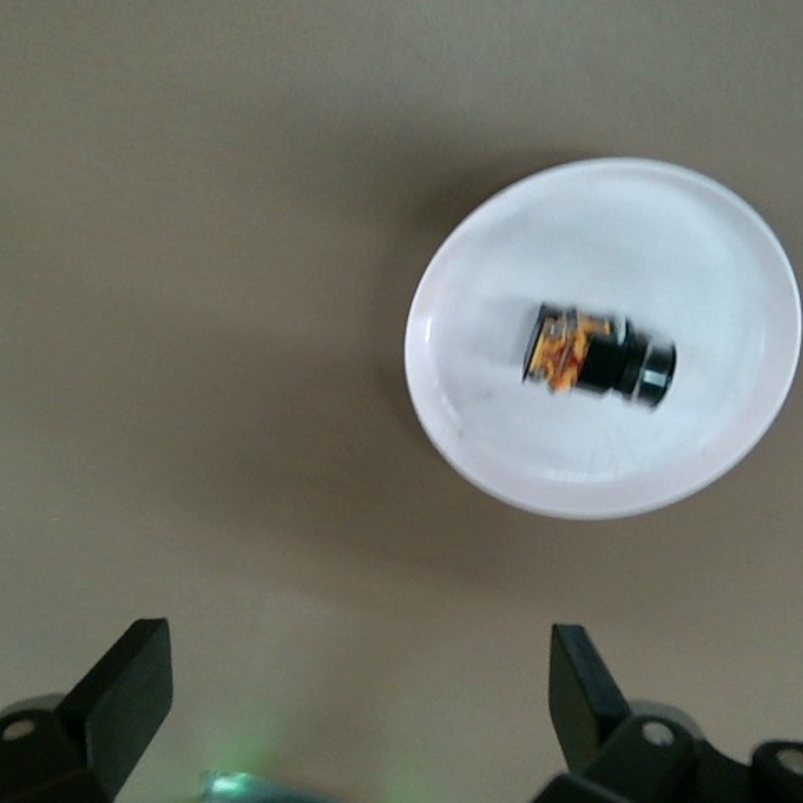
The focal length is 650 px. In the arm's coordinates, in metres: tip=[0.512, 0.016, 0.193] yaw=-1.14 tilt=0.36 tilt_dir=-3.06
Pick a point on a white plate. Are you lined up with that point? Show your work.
White plate: pixel (644, 241)
Spot straight below the gripper: (430, 359)
Gap right in the picture ~ 0.098 m
Gap up in the picture ~ 0.061 m
Picture right, in the arm's axes = (cos(yaw), sin(yaw)) = (cos(-1.14), sin(-1.14)) = (0.418, -0.909)
Picture up, in the arm's axes = (-sin(yaw), cos(yaw)) = (0.909, 0.418)
Move = gap right * picture right + gap up * picture up = 0.098 * (0.418, -0.909) + 0.061 * (0.909, 0.418) = (0.096, -0.064) m
New position = tip + move = (0.512, 0.016) + (0.096, -0.064) = (0.608, -0.048) m
Distance to move = sqrt(0.096**2 + (-0.064)**2) = 0.115 m
Lined up (within 0.02 m)? 0.115 >= 0.02, so no
